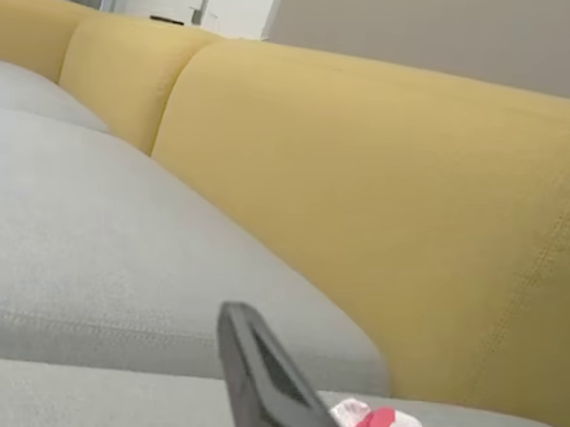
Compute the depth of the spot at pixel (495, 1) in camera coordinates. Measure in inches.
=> Around 52.5 in.
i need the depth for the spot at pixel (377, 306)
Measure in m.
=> Around 0.912 m.
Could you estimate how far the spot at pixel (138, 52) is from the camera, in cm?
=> Around 186.3 cm.
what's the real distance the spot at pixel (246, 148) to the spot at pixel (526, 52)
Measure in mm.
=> Around 488 mm.
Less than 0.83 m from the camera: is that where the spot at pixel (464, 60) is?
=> Nope.
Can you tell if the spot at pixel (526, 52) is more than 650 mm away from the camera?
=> Yep.
